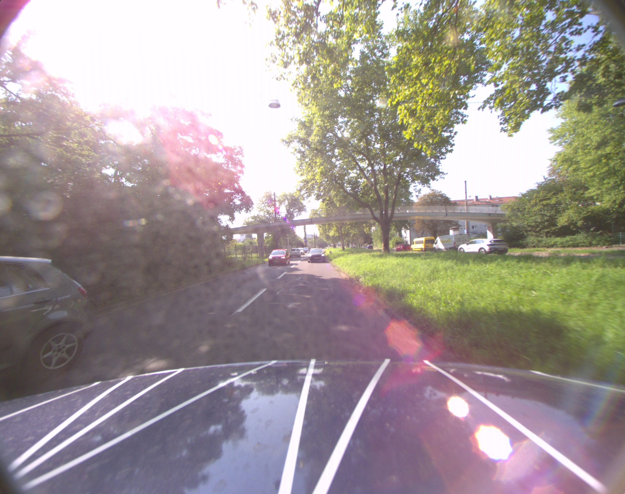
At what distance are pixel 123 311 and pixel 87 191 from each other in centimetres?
330

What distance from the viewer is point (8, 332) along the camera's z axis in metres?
2.32

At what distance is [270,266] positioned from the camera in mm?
19839

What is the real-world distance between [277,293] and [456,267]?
6932mm

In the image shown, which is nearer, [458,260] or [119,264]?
[119,264]

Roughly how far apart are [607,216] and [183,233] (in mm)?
35499

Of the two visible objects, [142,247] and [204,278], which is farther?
[204,278]

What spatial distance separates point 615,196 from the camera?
1695 centimetres

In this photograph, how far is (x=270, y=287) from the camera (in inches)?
371

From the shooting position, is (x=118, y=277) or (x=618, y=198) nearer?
(x=118, y=277)

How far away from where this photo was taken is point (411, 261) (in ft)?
36.1

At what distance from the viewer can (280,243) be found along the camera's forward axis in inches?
1529

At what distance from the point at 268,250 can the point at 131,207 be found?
3119cm

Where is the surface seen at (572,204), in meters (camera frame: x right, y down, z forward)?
(24.68, -4.27, 20.91)

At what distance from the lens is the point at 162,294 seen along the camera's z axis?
8.06m

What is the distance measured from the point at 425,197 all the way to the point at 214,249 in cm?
4951

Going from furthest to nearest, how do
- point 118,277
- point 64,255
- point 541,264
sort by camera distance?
1. point 541,264
2. point 118,277
3. point 64,255

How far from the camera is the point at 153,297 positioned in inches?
300

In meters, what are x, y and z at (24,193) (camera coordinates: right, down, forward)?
(-6.28, -1.20, 4.77)

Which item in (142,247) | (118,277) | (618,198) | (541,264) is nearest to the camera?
(118,277)

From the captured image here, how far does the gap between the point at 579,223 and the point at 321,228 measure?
37538 millimetres

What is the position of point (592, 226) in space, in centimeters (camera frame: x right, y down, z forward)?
(2758, -229, 2171)

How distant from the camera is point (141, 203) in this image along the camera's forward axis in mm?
7525
